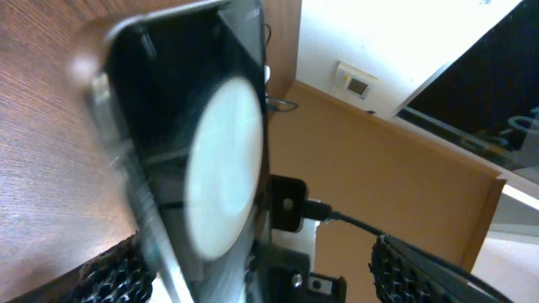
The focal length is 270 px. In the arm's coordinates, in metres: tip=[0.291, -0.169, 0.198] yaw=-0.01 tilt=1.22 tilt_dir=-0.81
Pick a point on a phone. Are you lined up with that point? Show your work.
Phone: pixel (167, 63)
Spot straight below the gripper: (233, 229)
Gap right in the image ≈ 0.018 m, after correcting for the viewing angle (in raw pixels, the point is left of the landing spot)
Gap up in the image ≈ 0.060 m
Image right, in the arm's axes = (cos(yaw), sin(yaw)) = (cos(-0.01), sin(-0.01)) = (1.000, -0.010)
Image up, in the arm's axes = (-sin(yaw), cos(yaw)) = (0.010, 1.000)
Move = gap right × image right + gap up × image up = 0.018 × (1.000, -0.010) + 0.060 × (0.010, 1.000) = (0.019, 0.060) m
New position = tip + move = (0.291, -0.169) + (0.019, 0.060) = (0.310, -0.109) m
Length of the move = √(0.019² + 0.060²) = 0.063 m
Lined up (within 0.02 m)? 0.063 ≥ 0.02, so no
